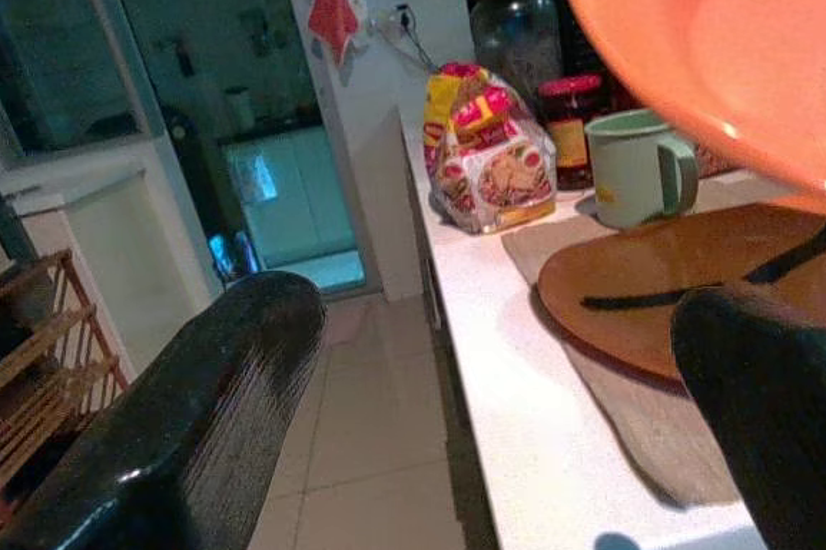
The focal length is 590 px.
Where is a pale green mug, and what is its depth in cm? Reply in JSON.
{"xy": [644, 168], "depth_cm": 42.9}
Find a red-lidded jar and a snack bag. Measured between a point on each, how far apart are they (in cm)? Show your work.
Red-lidded jar: pixel (571, 100), depth ≈ 56.1 cm
Snack bag: pixel (490, 155), depth ≈ 50.9 cm
Difference across the image ≈ 10.2 cm
Depth difference = 56.1 - 50.9 = 5.2 cm
Straight-line distance = √(difference across the image² + depth difference²) = √(10.2² + 5.2²) = 11.4 cm
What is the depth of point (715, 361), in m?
0.090
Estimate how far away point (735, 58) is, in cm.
20.0
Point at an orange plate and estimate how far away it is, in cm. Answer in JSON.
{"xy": [750, 22], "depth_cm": 20.5}
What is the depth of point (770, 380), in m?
0.076
